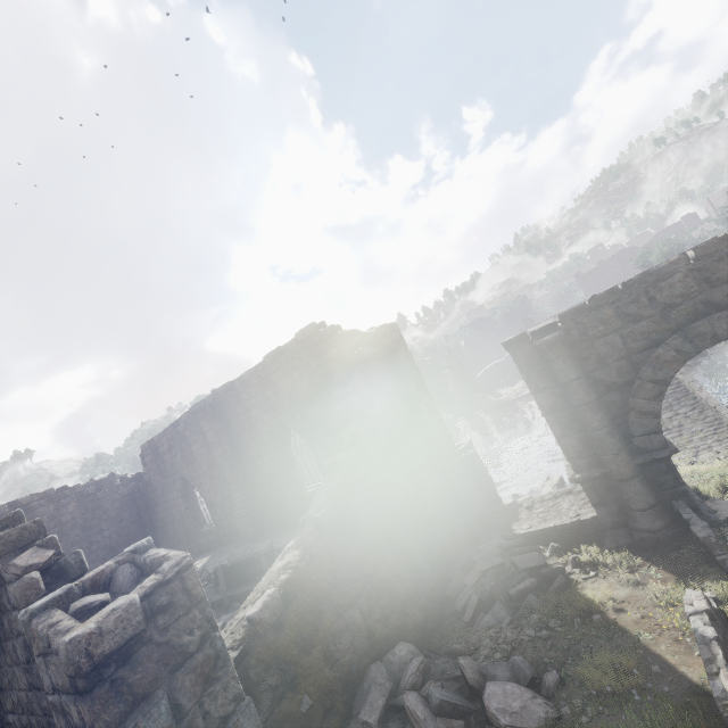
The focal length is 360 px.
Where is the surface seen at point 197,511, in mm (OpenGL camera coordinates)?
(-9221, -8151, -20141)

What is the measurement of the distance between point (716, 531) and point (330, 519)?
312 inches

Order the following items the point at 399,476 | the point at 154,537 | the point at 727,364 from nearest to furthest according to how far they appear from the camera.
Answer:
1. the point at 399,476
2. the point at 154,537
3. the point at 727,364

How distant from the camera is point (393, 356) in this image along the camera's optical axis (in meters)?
12.2

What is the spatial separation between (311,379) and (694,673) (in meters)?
12.0

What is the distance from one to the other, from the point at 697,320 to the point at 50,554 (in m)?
12.8

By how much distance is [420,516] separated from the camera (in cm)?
996

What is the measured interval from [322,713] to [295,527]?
32.1 ft

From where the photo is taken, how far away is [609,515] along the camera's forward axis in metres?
8.88

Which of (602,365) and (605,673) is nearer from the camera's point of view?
(605,673)

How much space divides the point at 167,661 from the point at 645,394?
9865mm

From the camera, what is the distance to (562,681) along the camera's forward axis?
18.2 ft

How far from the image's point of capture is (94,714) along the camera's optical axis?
3570 millimetres

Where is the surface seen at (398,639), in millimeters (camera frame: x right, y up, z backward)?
(693, -5506, -7266)

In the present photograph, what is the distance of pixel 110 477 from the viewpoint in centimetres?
2423

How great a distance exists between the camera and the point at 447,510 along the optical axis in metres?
11.2

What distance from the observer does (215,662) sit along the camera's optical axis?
4.48 metres

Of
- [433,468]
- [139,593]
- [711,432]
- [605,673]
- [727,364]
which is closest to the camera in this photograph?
[139,593]

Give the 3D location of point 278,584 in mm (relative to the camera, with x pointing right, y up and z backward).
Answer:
(-1439, -3687, -6098)

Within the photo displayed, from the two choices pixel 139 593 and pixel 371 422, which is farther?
pixel 371 422

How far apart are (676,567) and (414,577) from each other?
17.5 ft

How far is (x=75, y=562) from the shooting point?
5477 millimetres

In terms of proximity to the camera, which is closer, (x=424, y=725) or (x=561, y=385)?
(x=424, y=725)
